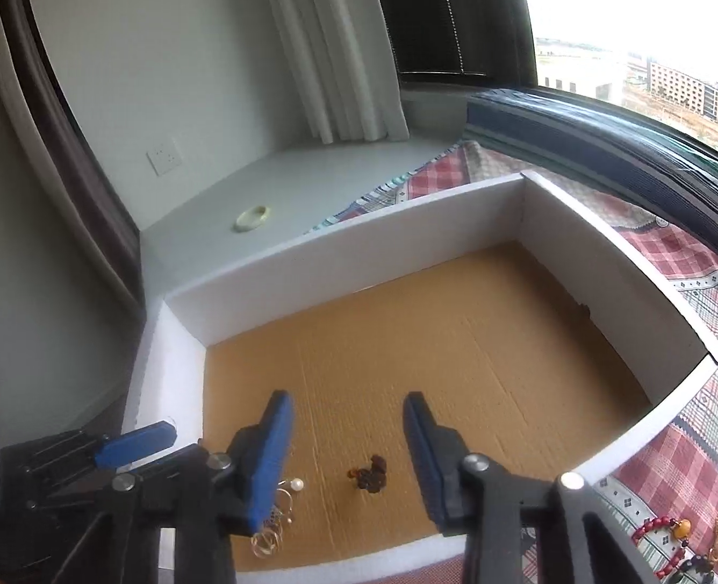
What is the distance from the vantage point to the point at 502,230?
392 millimetres

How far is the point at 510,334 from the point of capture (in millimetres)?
312

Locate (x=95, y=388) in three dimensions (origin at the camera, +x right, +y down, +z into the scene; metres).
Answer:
(-1.125, 0.396, 1.037)

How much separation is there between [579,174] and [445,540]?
1.957 ft

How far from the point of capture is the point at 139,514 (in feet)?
0.175

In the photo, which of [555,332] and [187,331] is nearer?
[555,332]

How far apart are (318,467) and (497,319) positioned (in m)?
0.232

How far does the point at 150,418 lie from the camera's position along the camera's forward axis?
230mm

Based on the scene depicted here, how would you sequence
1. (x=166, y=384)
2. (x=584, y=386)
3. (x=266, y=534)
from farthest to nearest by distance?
(x=166, y=384), (x=584, y=386), (x=266, y=534)

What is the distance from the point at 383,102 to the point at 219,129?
0.474 meters

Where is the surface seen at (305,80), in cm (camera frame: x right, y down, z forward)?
(-13.5, -55.9, 73.6)

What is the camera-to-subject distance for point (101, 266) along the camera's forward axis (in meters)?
0.652

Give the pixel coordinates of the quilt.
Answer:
(675, 455)

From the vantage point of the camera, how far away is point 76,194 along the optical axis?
57.6cm

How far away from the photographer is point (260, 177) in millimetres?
813

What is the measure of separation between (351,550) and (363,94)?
85.6cm

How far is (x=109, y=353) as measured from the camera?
1.018 metres

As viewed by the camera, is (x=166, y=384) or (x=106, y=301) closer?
(x=166, y=384)
